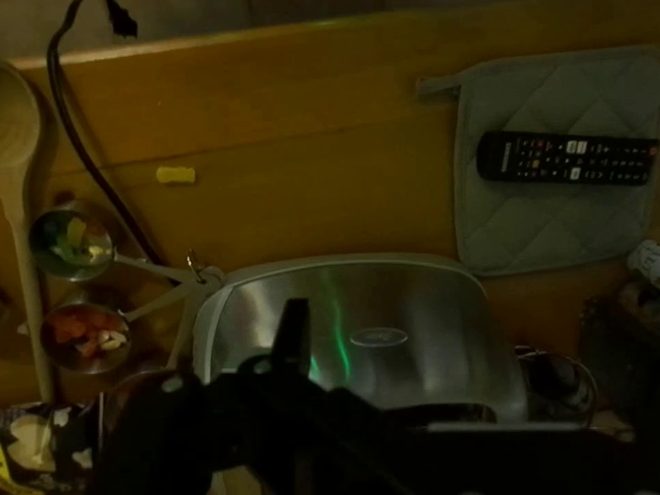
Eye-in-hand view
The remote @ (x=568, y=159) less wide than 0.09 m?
yes

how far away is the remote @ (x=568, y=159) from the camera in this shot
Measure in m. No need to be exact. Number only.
0.45

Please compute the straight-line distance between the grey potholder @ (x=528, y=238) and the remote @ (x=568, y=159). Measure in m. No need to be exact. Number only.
0.09

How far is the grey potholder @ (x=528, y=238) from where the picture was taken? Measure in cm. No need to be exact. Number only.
51

